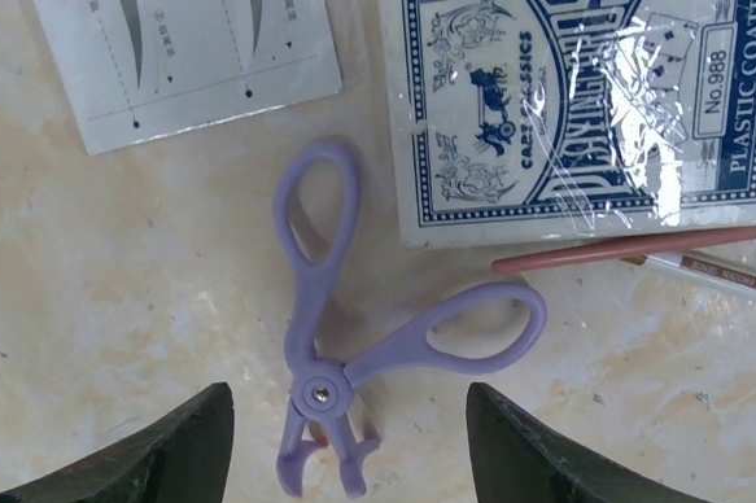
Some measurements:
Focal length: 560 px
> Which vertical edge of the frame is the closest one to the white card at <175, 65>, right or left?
left
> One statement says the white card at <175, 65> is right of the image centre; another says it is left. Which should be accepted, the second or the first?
the second
